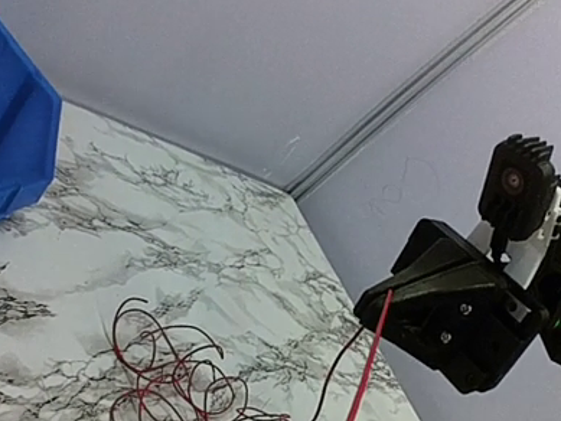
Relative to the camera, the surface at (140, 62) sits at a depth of 62 cm.
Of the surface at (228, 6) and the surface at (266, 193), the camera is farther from the surface at (266, 193).
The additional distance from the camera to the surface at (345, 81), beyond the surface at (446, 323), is 57 cm.
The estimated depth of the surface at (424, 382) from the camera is 75 cm.
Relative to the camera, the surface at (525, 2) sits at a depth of 79 cm.
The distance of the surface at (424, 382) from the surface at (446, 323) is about 57 cm.
